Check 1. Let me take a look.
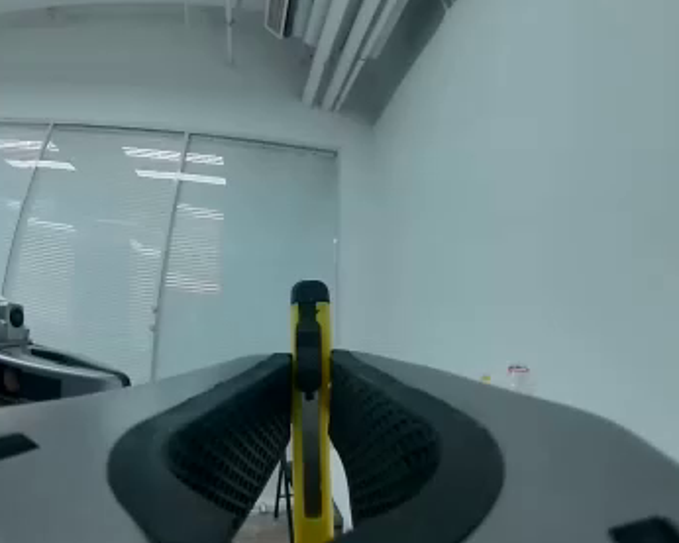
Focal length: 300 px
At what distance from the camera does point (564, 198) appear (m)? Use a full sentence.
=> Relative to the camera, point (564, 198) sits at a depth of 0.75 metres.
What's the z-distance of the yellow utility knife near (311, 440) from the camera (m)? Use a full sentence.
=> The z-distance from the camera to the yellow utility knife near (311, 440) is 0.11 metres.
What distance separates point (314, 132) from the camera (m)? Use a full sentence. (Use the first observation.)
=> The estimated depth of point (314, 132) from the camera is 2.10 metres.
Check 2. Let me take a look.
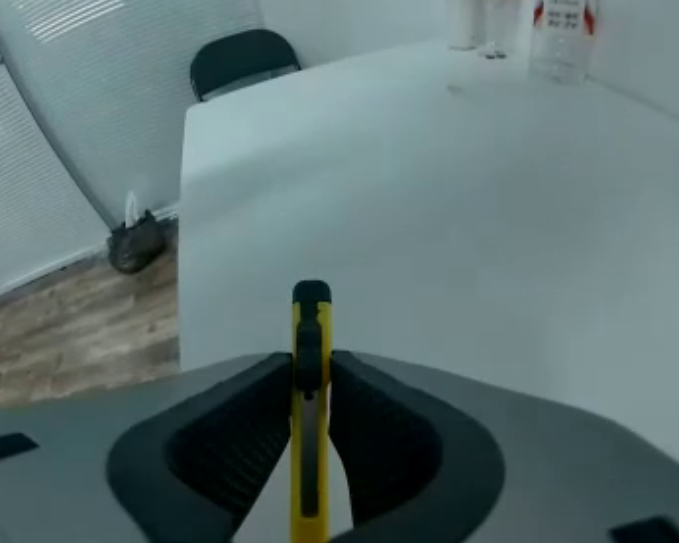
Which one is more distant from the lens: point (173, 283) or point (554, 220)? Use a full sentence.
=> Comparing point (554, 220) and point (173, 283), the more distant object is point (173, 283).
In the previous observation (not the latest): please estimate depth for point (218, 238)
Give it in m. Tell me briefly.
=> Point (218, 238) lies at roughly 1.81 metres from the camera.
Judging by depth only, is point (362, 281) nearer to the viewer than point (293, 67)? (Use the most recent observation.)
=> yes
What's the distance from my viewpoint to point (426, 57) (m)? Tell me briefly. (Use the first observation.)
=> The z-distance from the camera to point (426, 57) is 1.42 metres.
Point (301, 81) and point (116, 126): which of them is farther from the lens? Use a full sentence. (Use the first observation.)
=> Comparing point (301, 81) with point (116, 126), the object at greater depth is point (301, 81).
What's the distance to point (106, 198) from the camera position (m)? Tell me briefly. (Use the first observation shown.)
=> The distance from the camera to point (106, 198) is 1.61 metres.
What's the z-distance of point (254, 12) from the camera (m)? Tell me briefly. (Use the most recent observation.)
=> The picture puts point (254, 12) at a depth of 0.92 metres.
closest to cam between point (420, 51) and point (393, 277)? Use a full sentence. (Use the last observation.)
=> Comparing how far point (420, 51) and point (393, 277) are from the camera, the nearer is point (393, 277).
